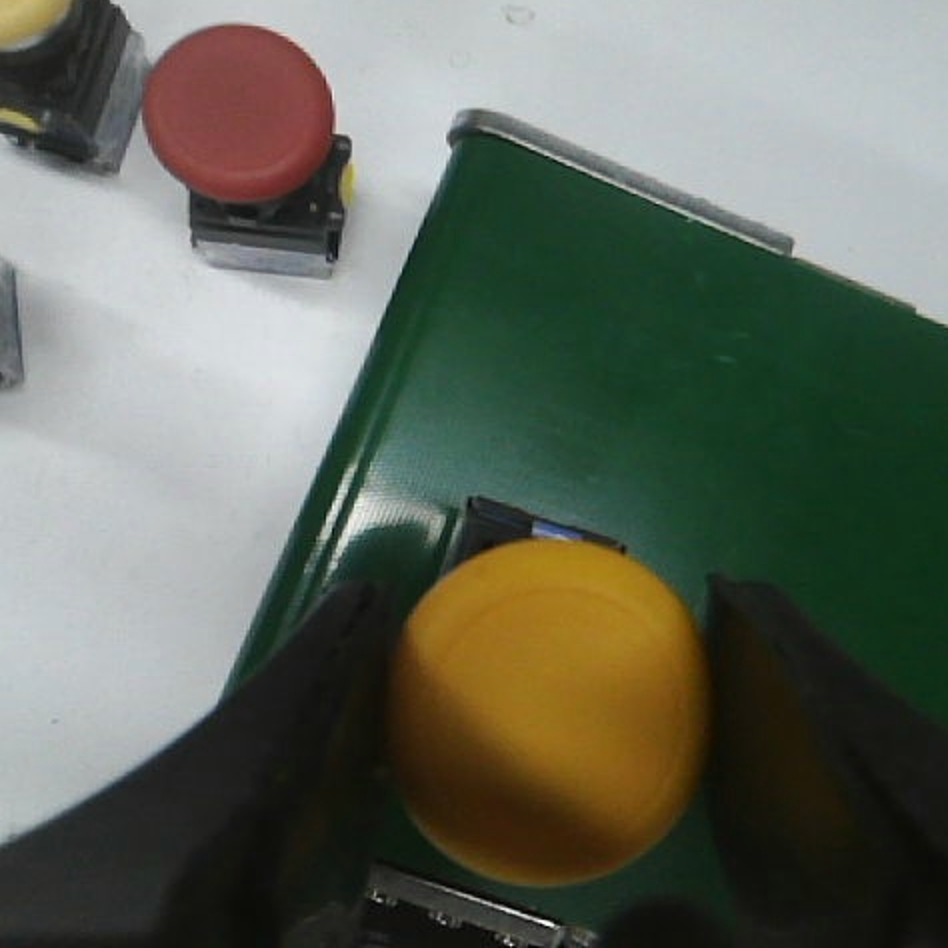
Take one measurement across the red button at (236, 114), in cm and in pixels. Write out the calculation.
Physical size ≈ 3.7 cm
Endpoints: (145, 114), (333, 114)
Size in pixels = 333 - 145 = 188 px
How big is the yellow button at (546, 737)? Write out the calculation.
Physical size ≈ 3.8 cm
Endpoints: (537, 885), (560, 543)
Size in pixels = √((560 - 537)² + (885 - 543)²) = 343 px
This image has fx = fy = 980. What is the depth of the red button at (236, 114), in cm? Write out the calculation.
Distance = focal length · physical size / size in pixels = 980 · 3.7 / 188 = 19.3 cm
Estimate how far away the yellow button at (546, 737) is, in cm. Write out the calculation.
Distance = focal length · physical size / size in pixels = 980 · 3.8 / 343 = 10.9 cm
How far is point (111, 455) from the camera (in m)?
0.258
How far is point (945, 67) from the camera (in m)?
0.314
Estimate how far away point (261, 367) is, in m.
0.266
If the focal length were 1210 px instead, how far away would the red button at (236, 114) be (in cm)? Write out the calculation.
Distance = focal length · physical size / size in pixels = 1210 · 3.7 / 188 = 23.8 cm
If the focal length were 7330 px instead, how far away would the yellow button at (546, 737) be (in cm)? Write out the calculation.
Distance = focal length · physical size / size in pixels = 7330 · 3.8 / 343 = 81.2 cm
